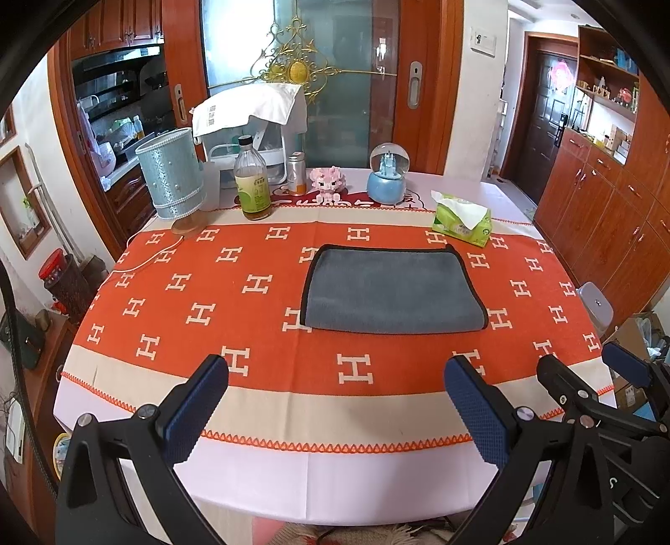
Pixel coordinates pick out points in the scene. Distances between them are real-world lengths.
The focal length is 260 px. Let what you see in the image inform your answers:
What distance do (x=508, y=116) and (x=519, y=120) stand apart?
0.158 meters

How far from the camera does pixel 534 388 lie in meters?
0.293

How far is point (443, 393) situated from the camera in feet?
1.015

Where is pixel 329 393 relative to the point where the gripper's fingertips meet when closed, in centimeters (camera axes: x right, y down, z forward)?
(-0.5, 10.8, 18.6)

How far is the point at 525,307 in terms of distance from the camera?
40.0 cm

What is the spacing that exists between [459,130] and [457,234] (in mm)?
440

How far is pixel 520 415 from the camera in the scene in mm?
63

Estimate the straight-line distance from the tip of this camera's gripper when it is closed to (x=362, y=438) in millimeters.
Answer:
214

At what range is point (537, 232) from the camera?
1.874ft

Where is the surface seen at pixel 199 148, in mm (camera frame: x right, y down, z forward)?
(-397, -401, 611)

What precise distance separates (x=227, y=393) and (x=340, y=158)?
80.7 cm

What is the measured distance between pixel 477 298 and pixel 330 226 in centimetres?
33.8

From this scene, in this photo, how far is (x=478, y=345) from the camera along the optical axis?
1.168 feet

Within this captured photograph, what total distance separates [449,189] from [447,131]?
0.676ft

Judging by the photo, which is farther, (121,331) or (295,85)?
(295,85)

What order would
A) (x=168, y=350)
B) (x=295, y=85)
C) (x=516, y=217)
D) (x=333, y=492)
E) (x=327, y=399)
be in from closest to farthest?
(x=333, y=492), (x=327, y=399), (x=168, y=350), (x=295, y=85), (x=516, y=217)

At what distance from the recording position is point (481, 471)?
0.226 m

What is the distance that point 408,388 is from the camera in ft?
1.040

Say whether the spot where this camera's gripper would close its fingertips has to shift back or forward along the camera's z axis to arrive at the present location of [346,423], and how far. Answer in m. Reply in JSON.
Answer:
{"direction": "forward", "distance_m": 0.159}

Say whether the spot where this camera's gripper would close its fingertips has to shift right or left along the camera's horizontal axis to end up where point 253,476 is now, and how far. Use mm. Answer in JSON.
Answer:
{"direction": "left", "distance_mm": 96}

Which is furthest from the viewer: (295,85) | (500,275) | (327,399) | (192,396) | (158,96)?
(158,96)

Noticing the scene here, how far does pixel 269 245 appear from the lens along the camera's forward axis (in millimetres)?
517

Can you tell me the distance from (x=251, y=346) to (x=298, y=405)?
0.378 feet

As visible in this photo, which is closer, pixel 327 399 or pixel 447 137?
pixel 327 399

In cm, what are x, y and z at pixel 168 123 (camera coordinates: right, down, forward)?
(-132.7, -129.4, 144.8)

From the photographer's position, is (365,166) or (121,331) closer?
(121,331)

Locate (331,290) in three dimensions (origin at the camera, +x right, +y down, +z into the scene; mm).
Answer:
(-2, 10, 421)
